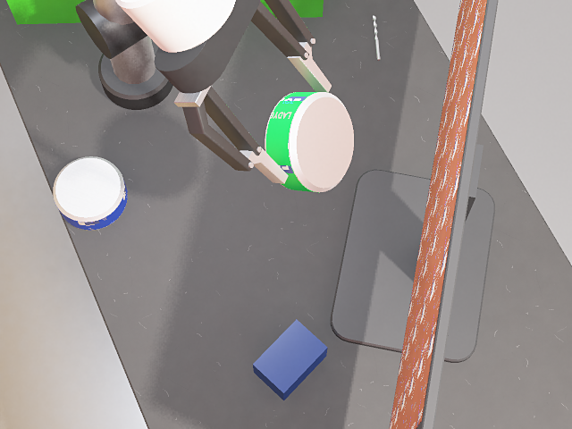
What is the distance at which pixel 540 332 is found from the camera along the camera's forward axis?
3.933ft

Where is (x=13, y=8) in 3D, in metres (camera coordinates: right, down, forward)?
(-0.347, -0.263, 1.322)

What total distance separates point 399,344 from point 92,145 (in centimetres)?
45.2

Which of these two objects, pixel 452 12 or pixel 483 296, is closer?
pixel 483 296

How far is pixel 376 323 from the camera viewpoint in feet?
3.914

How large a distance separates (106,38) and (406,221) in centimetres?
40.8

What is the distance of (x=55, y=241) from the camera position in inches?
79.52

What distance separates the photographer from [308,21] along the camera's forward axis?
4.453 ft

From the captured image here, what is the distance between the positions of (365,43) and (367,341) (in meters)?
0.401

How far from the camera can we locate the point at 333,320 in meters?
1.194

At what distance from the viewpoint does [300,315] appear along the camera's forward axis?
47.51 inches

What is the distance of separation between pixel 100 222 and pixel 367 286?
0.324 metres

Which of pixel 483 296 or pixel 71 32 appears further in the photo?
pixel 71 32

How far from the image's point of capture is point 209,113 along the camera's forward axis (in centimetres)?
80.3

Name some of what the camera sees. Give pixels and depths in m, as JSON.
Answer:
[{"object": "monitor", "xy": [397, 238], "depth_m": 1.232}]

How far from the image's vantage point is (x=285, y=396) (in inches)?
45.52

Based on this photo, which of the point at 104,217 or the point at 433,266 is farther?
the point at 104,217

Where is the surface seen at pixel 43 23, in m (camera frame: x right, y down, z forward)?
(-0.318, -0.250, 1.356)
